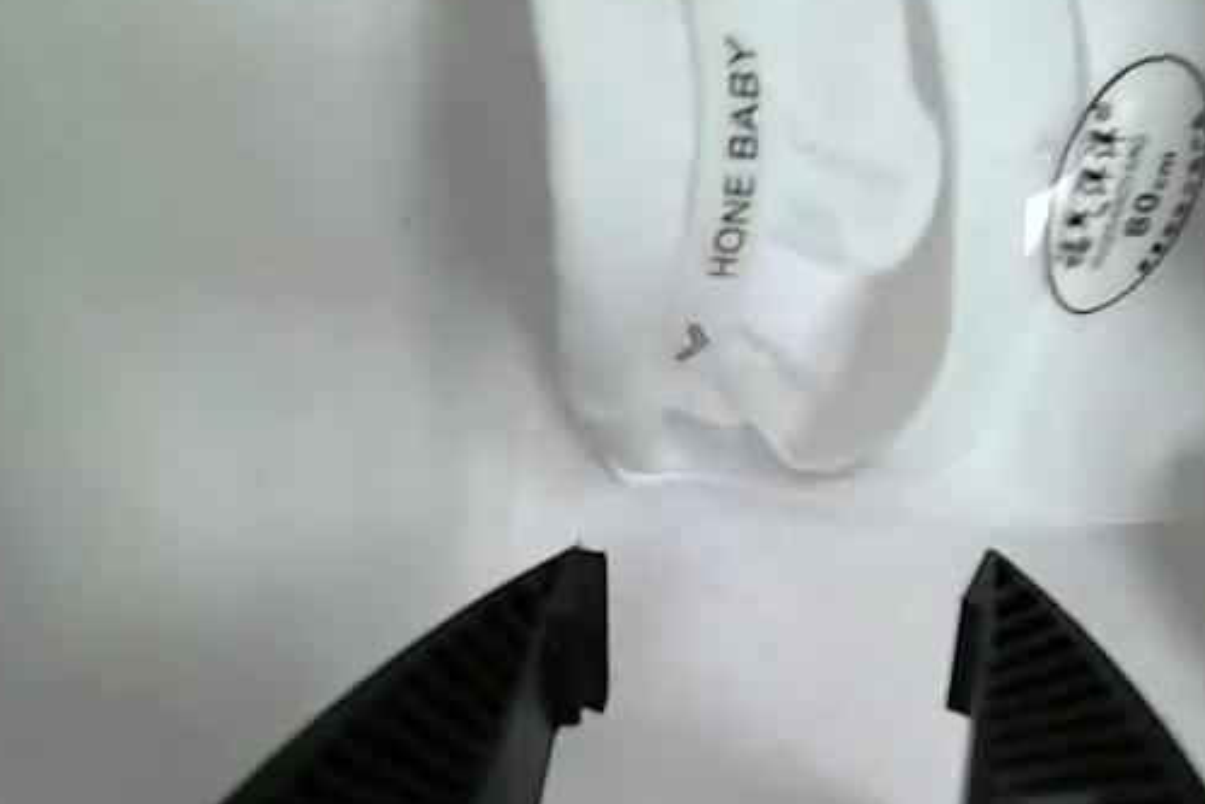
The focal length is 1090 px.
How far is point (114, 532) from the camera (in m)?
0.17
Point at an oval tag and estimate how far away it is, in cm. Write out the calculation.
Position in the image: (1126, 179)
Edges: (1063, 158), (1189, 212)
Size in pixels = √((1189 − 1063)² + (212 − 158)²) = 137 px
True size ≈ 2.0 cm
Depth = focal length × true size / size in pixels = 1090 × 2.0 / 137 = 15.9 cm
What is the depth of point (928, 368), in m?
0.16
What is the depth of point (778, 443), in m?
0.17
